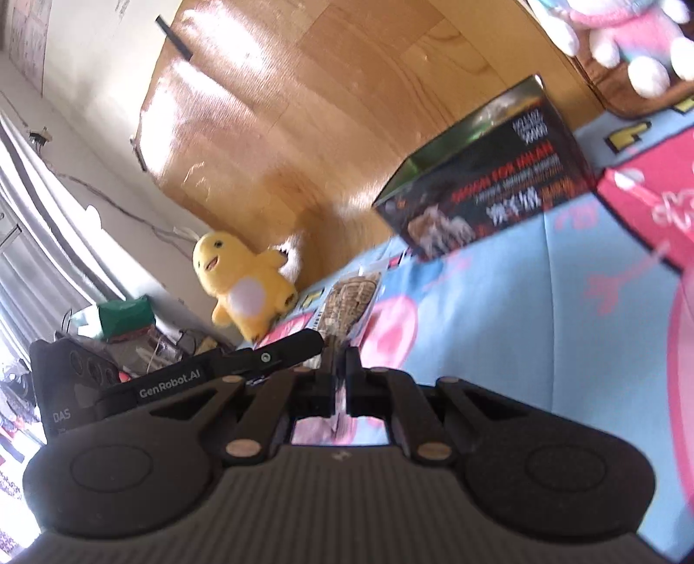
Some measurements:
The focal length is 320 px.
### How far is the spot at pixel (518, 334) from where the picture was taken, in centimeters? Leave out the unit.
17.4

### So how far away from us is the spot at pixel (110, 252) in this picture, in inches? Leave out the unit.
29.2

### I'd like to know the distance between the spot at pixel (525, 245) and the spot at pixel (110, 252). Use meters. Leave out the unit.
0.970

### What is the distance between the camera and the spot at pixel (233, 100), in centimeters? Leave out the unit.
45.9

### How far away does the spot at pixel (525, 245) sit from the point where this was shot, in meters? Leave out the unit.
0.220

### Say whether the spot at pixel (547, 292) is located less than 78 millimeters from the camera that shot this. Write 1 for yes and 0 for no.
0

